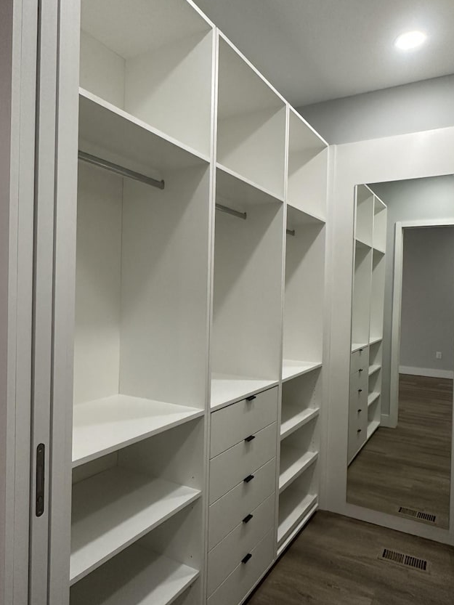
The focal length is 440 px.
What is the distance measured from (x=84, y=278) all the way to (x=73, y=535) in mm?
847

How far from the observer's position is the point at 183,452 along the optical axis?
163cm

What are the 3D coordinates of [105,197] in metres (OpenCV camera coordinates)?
(-0.47, -0.40, 1.71)

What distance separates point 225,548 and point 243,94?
195 centimetres

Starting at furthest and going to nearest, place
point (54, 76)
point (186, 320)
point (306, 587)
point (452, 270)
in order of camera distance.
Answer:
1. point (452, 270)
2. point (306, 587)
3. point (186, 320)
4. point (54, 76)

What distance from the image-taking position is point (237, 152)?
2321 millimetres

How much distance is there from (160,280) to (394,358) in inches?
65.3

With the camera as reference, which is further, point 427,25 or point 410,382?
point 410,382

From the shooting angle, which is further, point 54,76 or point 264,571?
point 264,571

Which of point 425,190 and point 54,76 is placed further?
point 425,190

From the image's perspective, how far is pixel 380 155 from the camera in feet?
8.84

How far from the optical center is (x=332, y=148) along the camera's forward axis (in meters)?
2.84

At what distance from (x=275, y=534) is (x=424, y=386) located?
117cm

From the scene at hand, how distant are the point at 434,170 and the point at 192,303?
5.79 ft

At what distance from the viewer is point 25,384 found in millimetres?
886

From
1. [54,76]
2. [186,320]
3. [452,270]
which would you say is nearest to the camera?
[54,76]

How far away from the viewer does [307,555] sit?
231 centimetres

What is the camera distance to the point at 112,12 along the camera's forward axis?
1.48 metres

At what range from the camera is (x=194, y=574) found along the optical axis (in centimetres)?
158

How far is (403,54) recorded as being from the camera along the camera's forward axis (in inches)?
95.6

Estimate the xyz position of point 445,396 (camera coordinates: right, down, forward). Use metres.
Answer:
(1.24, 0.53, 2.50)

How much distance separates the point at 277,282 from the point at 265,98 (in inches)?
34.0

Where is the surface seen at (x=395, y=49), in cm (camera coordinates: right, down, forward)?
(90, -135, 238)
